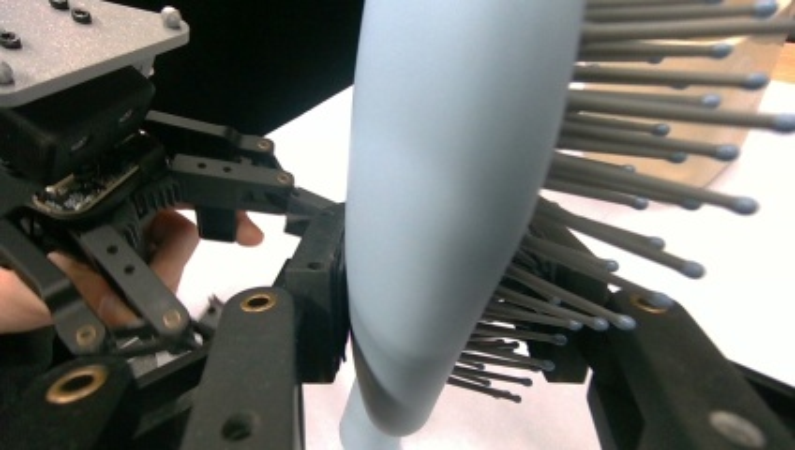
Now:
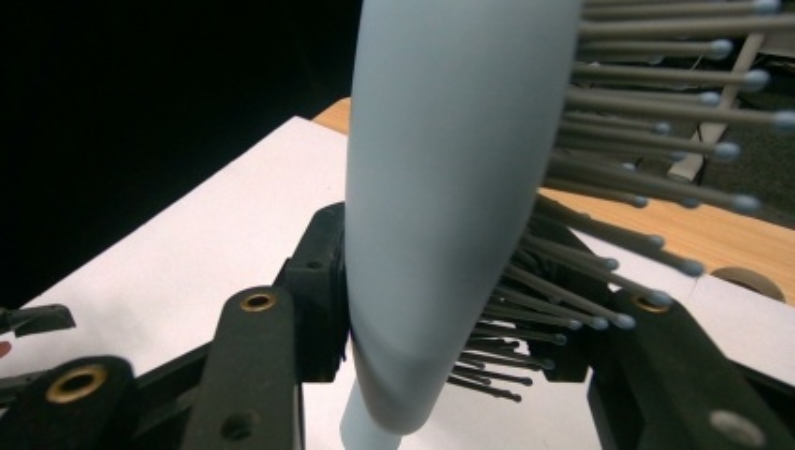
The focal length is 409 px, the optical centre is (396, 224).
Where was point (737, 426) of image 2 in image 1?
on the gripper
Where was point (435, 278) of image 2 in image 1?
moved
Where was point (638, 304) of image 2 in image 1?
on the gripper
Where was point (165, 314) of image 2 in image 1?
[337, 174]
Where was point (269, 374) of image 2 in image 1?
on the gripper
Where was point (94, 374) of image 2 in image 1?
on the gripper
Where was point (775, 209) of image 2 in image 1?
out of view
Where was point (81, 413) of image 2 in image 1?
on the gripper
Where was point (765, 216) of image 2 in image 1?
out of view
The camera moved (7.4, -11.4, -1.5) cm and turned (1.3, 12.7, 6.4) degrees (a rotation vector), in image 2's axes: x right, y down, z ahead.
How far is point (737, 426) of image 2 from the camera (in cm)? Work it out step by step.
In image 1: it moves with the camera, so can't triangulate
Estimated depth ~ 4.8 cm
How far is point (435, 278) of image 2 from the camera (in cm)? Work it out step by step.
In image 1: it moved, so can't triangulate
Estimated depth ~ 6.0 cm
